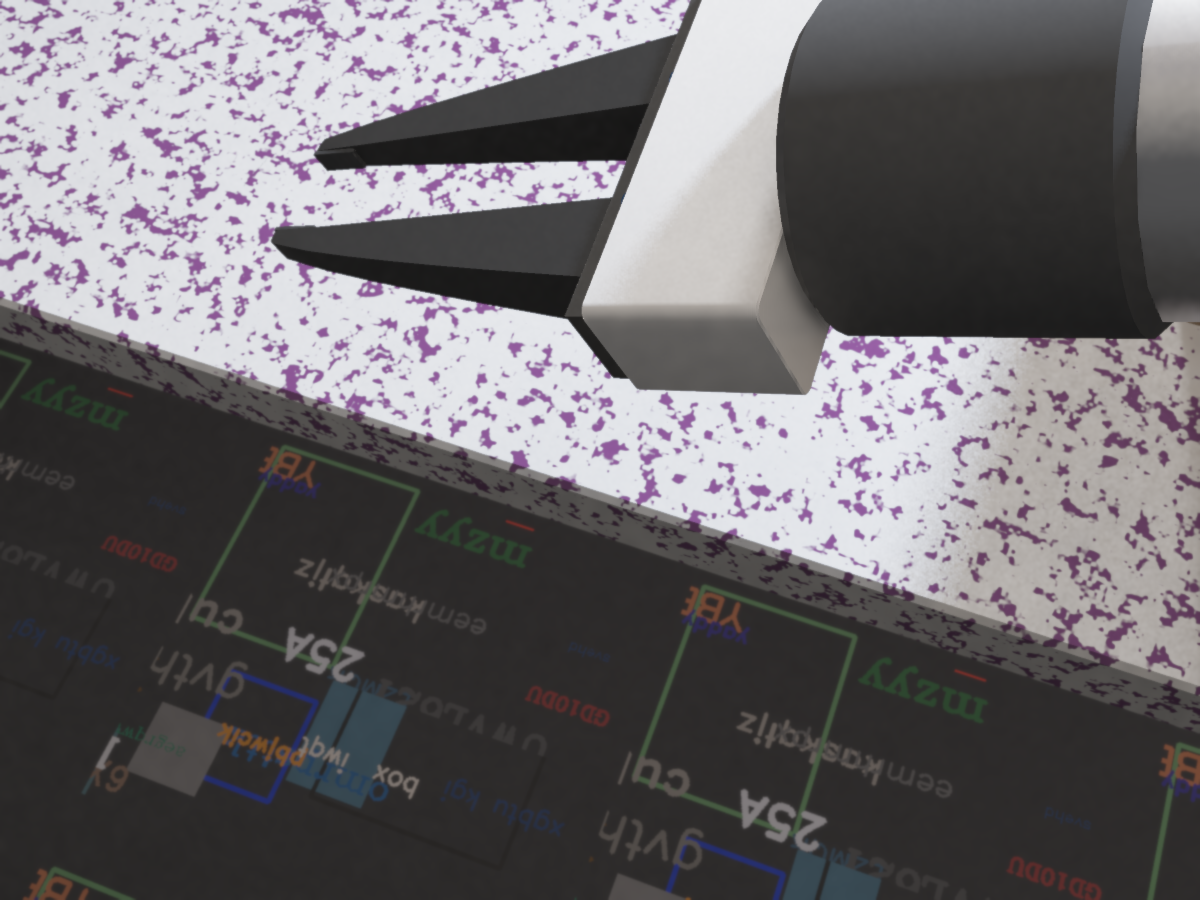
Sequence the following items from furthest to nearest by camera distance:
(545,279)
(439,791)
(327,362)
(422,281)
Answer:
1. (439,791)
2. (327,362)
3. (422,281)
4. (545,279)

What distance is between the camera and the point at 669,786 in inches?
40.09

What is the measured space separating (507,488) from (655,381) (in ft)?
0.561

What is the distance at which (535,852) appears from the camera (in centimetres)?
99.8

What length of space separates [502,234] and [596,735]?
0.766 metres

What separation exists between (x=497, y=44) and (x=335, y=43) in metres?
0.061

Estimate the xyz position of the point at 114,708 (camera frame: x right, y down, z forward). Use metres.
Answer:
(-0.360, 0.191, 1.055)

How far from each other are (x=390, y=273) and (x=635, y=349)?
8.0 cm

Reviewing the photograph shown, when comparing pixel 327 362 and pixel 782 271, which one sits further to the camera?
pixel 327 362

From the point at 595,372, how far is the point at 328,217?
4.45 inches

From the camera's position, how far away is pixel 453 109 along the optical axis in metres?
0.353

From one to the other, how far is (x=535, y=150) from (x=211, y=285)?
18.1cm

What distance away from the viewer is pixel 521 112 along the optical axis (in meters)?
0.338

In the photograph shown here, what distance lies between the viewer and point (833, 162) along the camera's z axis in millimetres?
255

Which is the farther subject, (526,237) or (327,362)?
(327,362)

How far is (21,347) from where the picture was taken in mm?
1211

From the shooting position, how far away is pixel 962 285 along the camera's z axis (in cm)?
25.5

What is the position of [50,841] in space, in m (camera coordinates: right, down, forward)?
(-0.389, 0.277, 1.009)

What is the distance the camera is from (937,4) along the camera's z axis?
25.3 centimetres

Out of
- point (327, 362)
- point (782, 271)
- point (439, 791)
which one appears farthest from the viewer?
point (439, 791)

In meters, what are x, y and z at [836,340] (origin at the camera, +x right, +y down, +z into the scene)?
(0.077, -0.036, 0.466)

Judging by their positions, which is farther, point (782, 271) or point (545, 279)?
point (545, 279)

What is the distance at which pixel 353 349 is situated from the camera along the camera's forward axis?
46.8 cm
